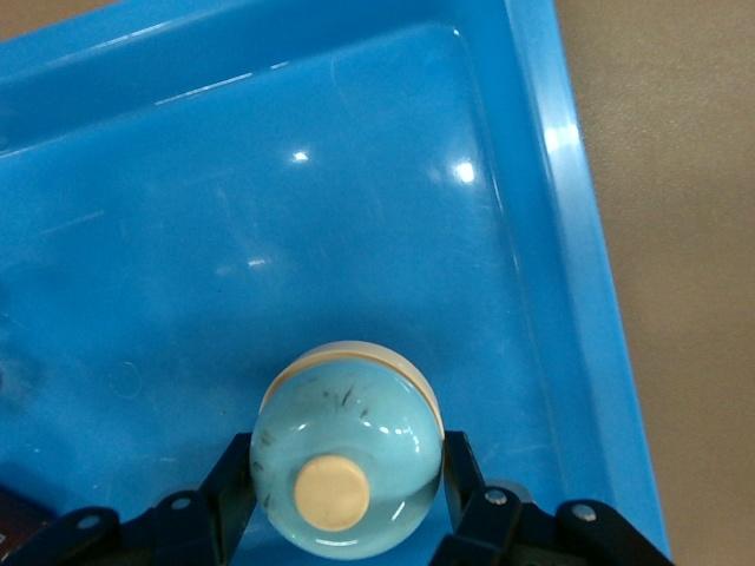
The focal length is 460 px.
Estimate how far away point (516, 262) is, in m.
0.173
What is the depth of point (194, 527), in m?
0.101
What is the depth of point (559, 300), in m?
0.151
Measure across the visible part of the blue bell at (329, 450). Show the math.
Real size ≈ 5.5 cm
Opposite edges: (250, 450), (442, 450)
Size in pixels = 442 - 250 = 192 px
